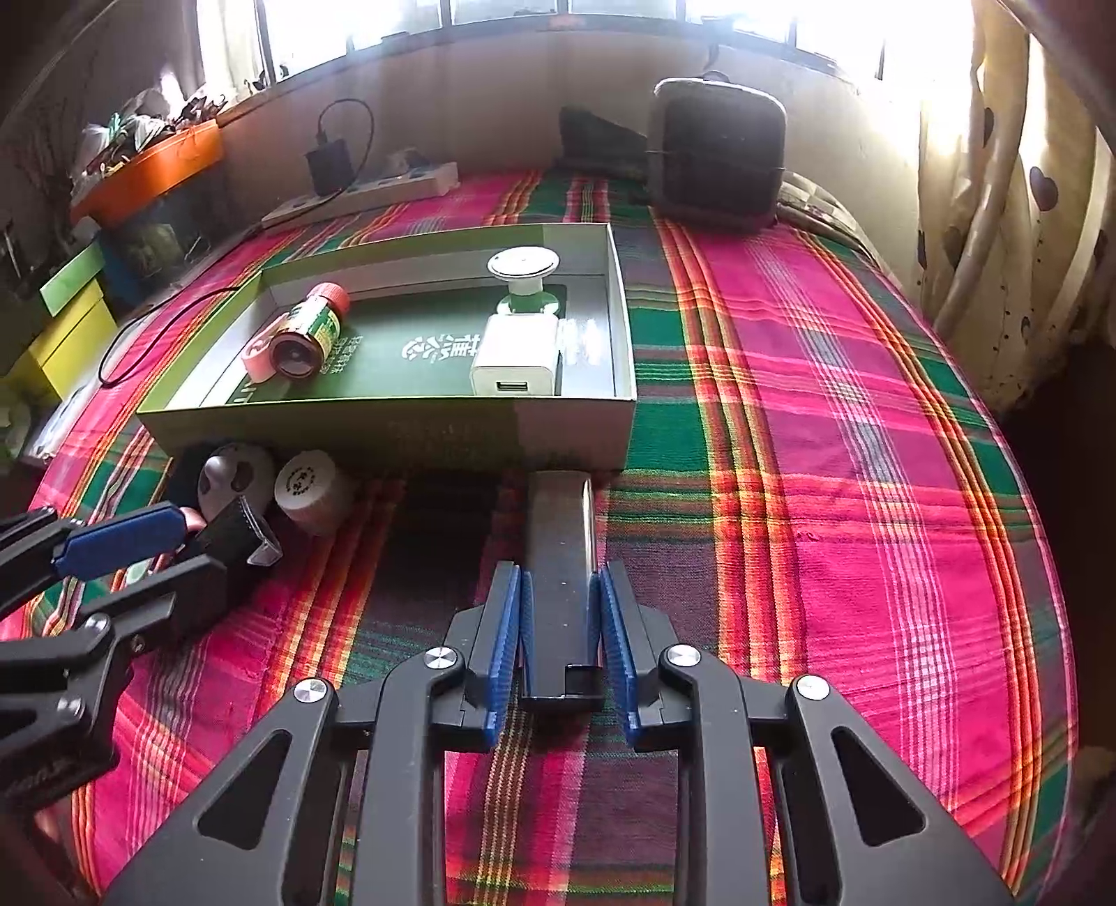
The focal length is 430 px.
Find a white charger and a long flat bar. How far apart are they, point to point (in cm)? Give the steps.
White charger: at (516, 355), depth ~ 16.4 cm
Long flat bar: at (561, 558), depth ~ 12.4 cm
Offset across the image ~ 7.3 cm
Depth offset = 16.4 - 12.4 = 4.0 cm
Total distance = sqrt(offset across the image**2 + depth offset**2) = sqrt(7.3**2 + 4.0**2) = 8.3 cm
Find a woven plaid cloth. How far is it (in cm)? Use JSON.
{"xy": [837, 431], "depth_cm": 16.3}
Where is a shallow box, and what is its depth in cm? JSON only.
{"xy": [390, 426], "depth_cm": 13.9}
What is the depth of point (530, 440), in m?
0.14
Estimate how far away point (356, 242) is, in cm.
30.9
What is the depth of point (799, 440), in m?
0.16
